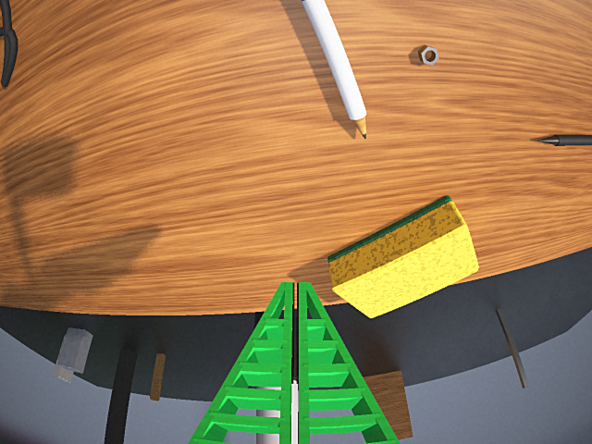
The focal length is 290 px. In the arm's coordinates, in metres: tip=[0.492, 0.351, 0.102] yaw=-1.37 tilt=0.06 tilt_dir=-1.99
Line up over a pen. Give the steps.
Pen: pixel (337, 61)
Spot straight below the gripper: (289, 153)
Gap right in the image ≈ 0.023 m
Gap up in the image ≈ 0.059 m
Image right, in the arm's axes = (cos(yaw), sin(yaw)) = (cos(-1.37), sin(-1.37)) = (0.199, -0.980)
Image up, in the arm's axes = (-sin(yaw), cos(yaw)) = (0.980, 0.199)
Move = gap right * image right + gap up * image up = 0.023 * (0.199, -0.980) + 0.059 * (0.980, 0.199) = (0.062, -0.011) m
Goal = tip + move = (0.492, 0.351) + (0.062, -0.011) = (0.554, 0.340) m
Length of the move = sqrt(0.062^2 + (-0.011)^2) = 0.063 m
Lined up before moving (within 0.02 m)? 0.063 >= 0.02, so no
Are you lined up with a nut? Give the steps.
Nut: pixel (433, 56)
Spot straight below the gripper: (289, 153)
Gap right in the image ≈ 0.077 m
Gap up in the image ≈ 0.065 m
Image right, in the arm's axes = (cos(yaw), sin(yaw)) = (cos(-1.37), sin(-1.37)) = (0.199, -0.980)
Image up, in the arm's axes = (-sin(yaw), cos(yaw)) = (0.980, 0.199)
Move = gap right * image right + gap up * image up = 0.077 * (0.199, -0.980) + 0.065 * (0.980, 0.199) = (0.079, -0.063) m
Goal = tip + move = (0.492, 0.351) + (0.079, -0.063) = (0.571, 0.288) m
Length of the move = sqrt(0.079^2 + (-0.063)^2) = 0.101 m
Lined up (within 0.02 m)? 0.101 >= 0.02, so no
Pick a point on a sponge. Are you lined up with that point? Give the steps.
Sponge: pixel (404, 260)
Spot straight below the gripper: (289, 153)
Gap right in the image ≈ 0.080 m
Gap up in the image ≈ -0.065 m
Image right, in the arm's axes = (cos(yaw), sin(yaw)) = (cos(-1.37), sin(-1.37)) = (0.199, -0.980)
Image up, in the arm's axes = (-sin(yaw), cos(yaw)) = (0.980, 0.199)
Move = gap right * image right + gap up * image up = 0.080 * (0.199, -0.980) + (-0.065) * (0.980, 0.199) = (-0.048, -0.091) m
Goal = tip + move = (0.492, 0.351) + (-0.048, -0.091) = (0.444, 0.260) m
Length of the move = sqrt((-0.048)^2 + (-0.091)^2) = 0.103 m
Lined up (within 0.02 m)? 0.103 >= 0.02, so no
